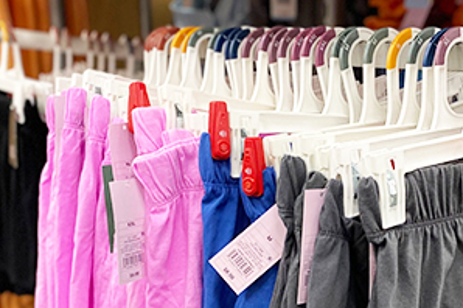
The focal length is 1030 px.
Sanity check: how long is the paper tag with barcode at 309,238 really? End to end, the paper tag with barcode at 309,238 spans about 0.12m.
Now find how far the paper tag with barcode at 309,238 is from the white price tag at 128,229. The segment joining the white price tag at 128,229 and the paper tag with barcode at 309,238 has a length of 0.30m.
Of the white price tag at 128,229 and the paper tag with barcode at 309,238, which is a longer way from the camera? Of the white price tag at 128,229 and the paper tag with barcode at 309,238, the more distant from the viewpoint is the white price tag.
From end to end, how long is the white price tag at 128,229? From one end to the other, the white price tag at 128,229 is roughly 0.13m.
